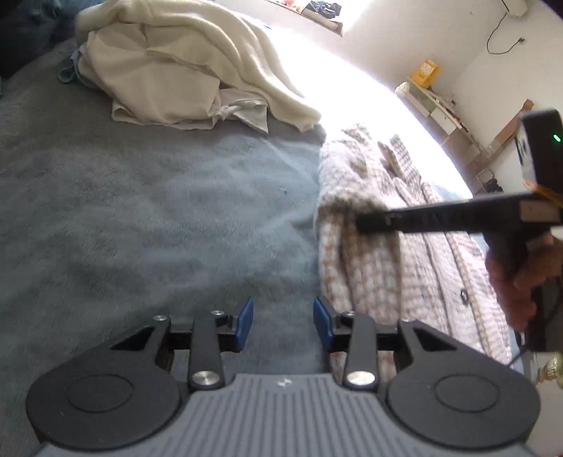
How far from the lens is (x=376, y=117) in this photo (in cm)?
70.7

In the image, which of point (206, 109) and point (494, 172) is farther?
point (494, 172)

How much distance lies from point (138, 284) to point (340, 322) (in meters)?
0.156

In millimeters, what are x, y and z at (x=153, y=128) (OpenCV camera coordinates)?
(-162, -146, 282)

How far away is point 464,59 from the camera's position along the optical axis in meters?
1.600

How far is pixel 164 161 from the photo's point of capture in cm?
26.2

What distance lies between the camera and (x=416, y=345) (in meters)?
0.072

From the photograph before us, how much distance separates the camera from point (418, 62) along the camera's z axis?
5.620ft

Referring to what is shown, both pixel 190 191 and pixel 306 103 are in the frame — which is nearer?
pixel 190 191

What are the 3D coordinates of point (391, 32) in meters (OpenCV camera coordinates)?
(0.911, -1.754, 1.522)

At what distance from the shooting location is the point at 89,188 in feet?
0.653

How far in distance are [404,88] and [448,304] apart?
1.750 metres

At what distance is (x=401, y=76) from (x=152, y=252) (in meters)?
2.529

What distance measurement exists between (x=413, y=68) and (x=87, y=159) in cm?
257.1

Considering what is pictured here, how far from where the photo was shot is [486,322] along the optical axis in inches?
13.24

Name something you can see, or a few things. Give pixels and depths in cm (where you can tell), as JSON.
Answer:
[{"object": "beige-and-white houndstooth cardigan", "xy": [369, 266]}, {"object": "grey fleece blanket", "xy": [158, 210], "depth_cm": 22.6}]

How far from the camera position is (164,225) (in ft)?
0.728

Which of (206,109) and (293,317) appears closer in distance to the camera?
(293,317)
